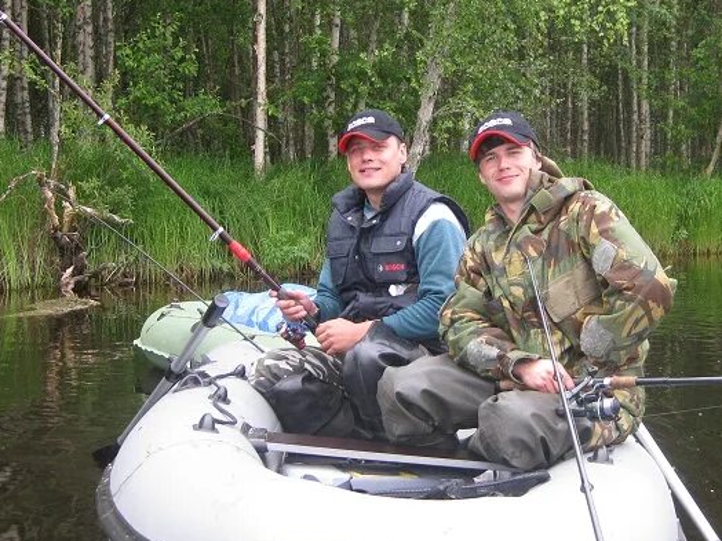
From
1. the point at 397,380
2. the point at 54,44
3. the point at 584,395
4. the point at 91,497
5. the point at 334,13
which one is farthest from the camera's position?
the point at 54,44

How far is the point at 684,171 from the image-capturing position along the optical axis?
17531mm

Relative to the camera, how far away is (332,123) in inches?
544

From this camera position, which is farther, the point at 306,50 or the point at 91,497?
the point at 306,50

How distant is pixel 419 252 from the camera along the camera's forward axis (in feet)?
13.1

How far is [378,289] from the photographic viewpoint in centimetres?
418

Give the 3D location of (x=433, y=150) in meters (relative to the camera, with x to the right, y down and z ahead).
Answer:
(1.06, -1.76, 15.50)

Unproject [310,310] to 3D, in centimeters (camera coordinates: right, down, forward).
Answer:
(-19, 15, 416)

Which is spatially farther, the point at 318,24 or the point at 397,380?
the point at 318,24

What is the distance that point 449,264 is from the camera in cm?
390

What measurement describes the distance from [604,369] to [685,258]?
11.4m

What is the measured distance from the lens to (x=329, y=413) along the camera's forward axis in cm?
415

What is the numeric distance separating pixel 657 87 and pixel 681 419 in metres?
16.0

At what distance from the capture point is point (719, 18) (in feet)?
56.4

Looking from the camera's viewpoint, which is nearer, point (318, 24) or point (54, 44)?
point (318, 24)

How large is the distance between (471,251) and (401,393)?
0.54 meters

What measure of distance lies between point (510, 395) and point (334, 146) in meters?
10.7

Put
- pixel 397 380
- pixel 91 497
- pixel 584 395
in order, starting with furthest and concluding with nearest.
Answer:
pixel 91 497 > pixel 397 380 > pixel 584 395

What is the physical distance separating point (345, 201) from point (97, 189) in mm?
6300

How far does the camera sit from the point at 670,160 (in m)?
17.7

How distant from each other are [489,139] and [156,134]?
9.83 meters

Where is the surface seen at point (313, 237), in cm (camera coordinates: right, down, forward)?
(-48, -34, 1099)

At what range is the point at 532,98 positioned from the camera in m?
13.9
